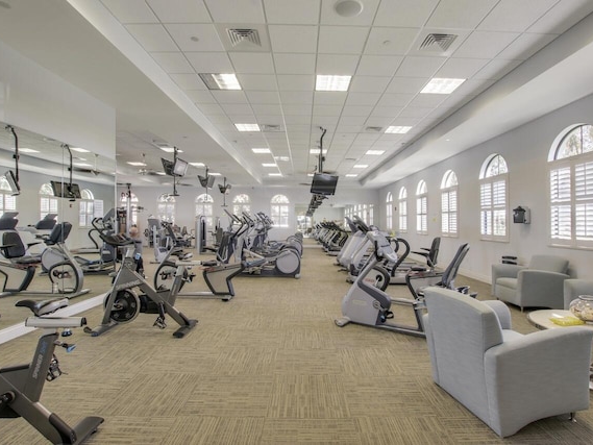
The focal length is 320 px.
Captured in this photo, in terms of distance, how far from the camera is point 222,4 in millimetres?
3291

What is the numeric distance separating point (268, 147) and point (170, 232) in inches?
144

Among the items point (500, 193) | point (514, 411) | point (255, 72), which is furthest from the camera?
point (500, 193)

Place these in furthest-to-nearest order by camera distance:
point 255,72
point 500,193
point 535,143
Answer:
point 500,193 > point 535,143 > point 255,72

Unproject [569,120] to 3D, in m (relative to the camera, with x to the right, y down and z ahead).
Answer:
(4.30, -1.61, 4.96)

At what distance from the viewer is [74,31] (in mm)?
3281

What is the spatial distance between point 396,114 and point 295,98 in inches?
85.3

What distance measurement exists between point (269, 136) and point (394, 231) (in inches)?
325

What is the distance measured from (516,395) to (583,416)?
737 millimetres

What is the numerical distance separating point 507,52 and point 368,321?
391 cm

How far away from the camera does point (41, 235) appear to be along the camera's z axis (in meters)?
4.95

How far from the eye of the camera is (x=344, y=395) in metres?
2.54

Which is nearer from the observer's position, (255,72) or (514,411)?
(514,411)

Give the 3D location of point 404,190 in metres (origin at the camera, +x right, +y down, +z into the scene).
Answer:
(4.48, -1.33, 13.14)

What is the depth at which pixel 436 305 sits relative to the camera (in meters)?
2.41

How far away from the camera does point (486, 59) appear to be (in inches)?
169

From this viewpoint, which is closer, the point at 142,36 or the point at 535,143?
the point at 142,36

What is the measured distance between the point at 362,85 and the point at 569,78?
2.71 meters

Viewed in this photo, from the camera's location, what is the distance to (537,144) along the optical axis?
5671mm

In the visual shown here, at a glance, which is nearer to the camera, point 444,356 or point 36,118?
point 444,356

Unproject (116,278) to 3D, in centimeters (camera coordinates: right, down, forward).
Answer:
(-215, 67, 390)

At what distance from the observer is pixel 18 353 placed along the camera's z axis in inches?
132

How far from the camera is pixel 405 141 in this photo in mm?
8647
